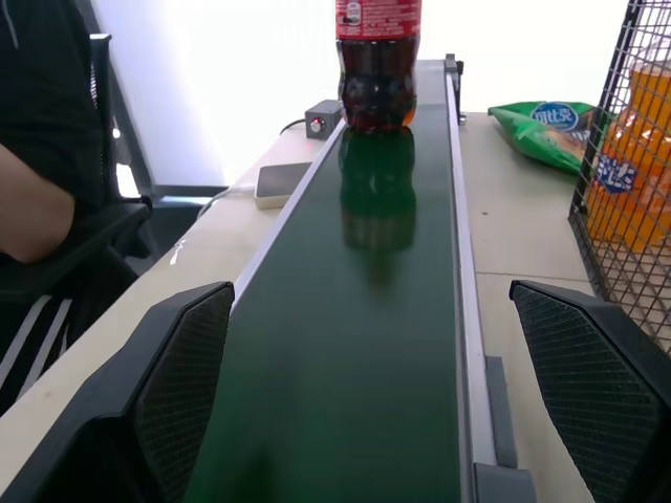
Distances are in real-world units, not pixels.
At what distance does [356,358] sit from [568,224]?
0.892 ft

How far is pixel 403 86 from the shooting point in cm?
29.8

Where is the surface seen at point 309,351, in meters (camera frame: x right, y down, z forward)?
(-0.008, 0.032, 0.135)

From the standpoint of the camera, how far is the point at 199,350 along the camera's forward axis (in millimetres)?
79

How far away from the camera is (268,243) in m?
0.193

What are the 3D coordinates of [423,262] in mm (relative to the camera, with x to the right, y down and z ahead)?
(36, 4, 172)

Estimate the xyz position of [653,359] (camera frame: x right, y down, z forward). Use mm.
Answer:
(49, 16, 63)

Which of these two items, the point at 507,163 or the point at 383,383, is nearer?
the point at 383,383

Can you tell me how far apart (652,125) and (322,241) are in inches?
7.94

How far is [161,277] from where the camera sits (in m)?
0.311

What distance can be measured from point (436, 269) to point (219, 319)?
0.331 ft

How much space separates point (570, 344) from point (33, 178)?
0.650m

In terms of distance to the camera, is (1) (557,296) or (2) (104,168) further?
(2) (104,168)

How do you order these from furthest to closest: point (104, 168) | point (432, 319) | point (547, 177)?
point (104, 168) → point (547, 177) → point (432, 319)

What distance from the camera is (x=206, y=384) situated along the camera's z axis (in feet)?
0.268

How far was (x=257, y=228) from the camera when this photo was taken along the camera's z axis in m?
0.354

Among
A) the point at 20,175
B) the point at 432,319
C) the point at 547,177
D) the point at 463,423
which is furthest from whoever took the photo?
the point at 20,175

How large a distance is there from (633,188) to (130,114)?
1.020 m

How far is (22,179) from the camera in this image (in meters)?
0.523

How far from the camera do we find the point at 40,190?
1.782ft

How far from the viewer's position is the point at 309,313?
0.493ft

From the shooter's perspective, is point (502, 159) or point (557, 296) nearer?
point (557, 296)
